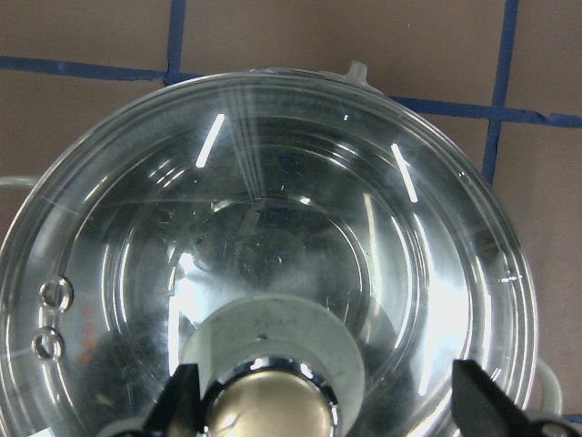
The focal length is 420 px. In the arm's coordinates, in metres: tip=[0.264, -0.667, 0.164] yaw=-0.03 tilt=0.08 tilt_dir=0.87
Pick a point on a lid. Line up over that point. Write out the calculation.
Lid: at (269, 211)
Going straight down, the gripper lands at: (324, 371)
Error right in the picture ≈ -0.021 m
Error up in the picture ≈ 0.059 m
Picture right, in the arm's axes = (cos(yaw), sin(yaw)) = (cos(-0.03), sin(-0.03)) = (1.000, -0.030)
Picture up, in the arm's axes = (-sin(yaw), cos(yaw)) = (0.030, 1.000)
Move = error right × picture right + error up × picture up = -0.021 × (1.000, -0.030) + 0.059 × (0.030, 1.000) = (-0.019, 0.060) m
Goal = tip + move = (0.264, -0.667) + (-0.019, 0.060) = (0.245, -0.607) m
Distance to move = √((-0.019)² + 0.060²) = 0.063 m
Lined up to begin with (within 0.02 m)? 0.063 ≥ 0.02, so no
